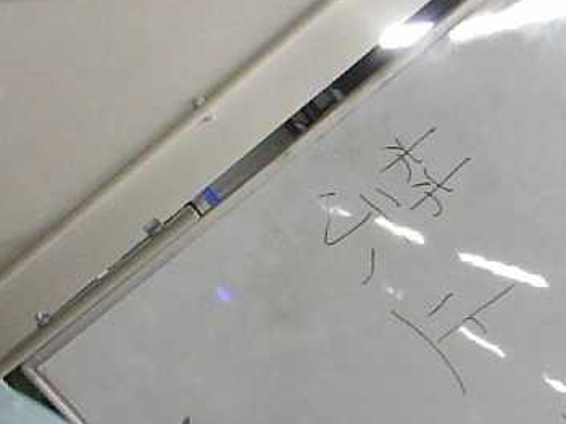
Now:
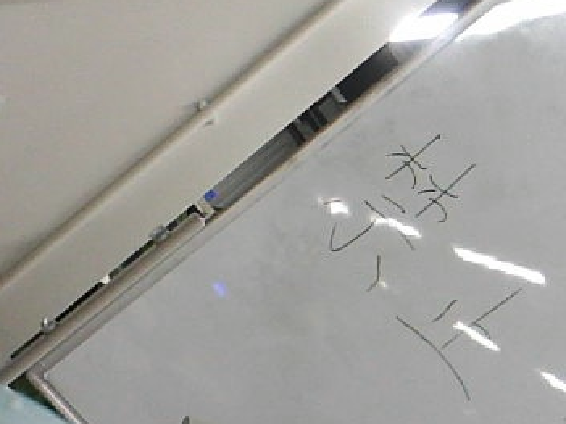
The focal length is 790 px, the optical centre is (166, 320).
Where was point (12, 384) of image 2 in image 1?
[8, 380]
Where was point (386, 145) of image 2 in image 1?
[380, 139]
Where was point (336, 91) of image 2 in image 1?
[333, 88]
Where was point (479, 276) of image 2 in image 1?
[475, 270]
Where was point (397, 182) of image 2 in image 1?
[392, 176]
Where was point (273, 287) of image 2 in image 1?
[268, 281]
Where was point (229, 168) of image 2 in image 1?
[226, 164]
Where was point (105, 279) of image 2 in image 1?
[102, 274]
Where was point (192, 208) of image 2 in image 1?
[189, 204]
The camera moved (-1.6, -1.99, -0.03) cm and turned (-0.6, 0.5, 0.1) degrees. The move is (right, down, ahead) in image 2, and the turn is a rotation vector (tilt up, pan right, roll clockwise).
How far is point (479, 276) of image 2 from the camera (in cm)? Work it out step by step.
Same point in image 1: (475, 270)
Lens distortion: small
With the camera's turn undone = (475, 270) rotated by (0.6, -0.5, -0.1) degrees = (467, 261)
Parallax in y = 261 - 276 = -15 px
Pixels from centre = 261 - 320 = -59 px
Depth = (focal length * move down - pixels from centre * move ahead) / parallax = (790 * (-1.99) - (-59) * (-0.03)) / (-15) = (-1572.1 - 1.77) / (-15) = -1573.87 / (-15) = 104.9 cm
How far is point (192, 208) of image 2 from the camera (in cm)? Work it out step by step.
Same point in image 1: (189, 204)
Lens distortion: small
With the camera's turn undone = (189, 204) rotated by (0.6, -0.5, -0.1) degrees = (182, 196)
Parallax in y = 196 - 208 = -12 px
Pixels from centre = 196 - 320 = -124 px
Depth = (focal length * move down - pixels from centre * move ahead) / parallax = (790 * (-1.99) - (-124) * (-0.03)) / (-12) = (-1572.1 - 3.72) / (-12) = -1575.82 / (-12) = 131.3 cm
